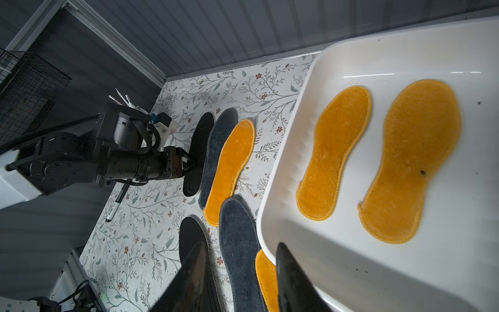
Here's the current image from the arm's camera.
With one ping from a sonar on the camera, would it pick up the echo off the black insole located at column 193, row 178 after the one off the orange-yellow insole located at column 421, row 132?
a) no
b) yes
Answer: b
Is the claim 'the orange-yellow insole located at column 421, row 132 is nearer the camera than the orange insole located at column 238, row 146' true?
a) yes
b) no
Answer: a
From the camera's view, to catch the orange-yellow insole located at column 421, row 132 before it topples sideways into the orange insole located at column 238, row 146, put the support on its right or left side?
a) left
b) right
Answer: a
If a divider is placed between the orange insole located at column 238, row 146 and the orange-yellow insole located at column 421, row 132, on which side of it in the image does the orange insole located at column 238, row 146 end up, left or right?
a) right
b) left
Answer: b
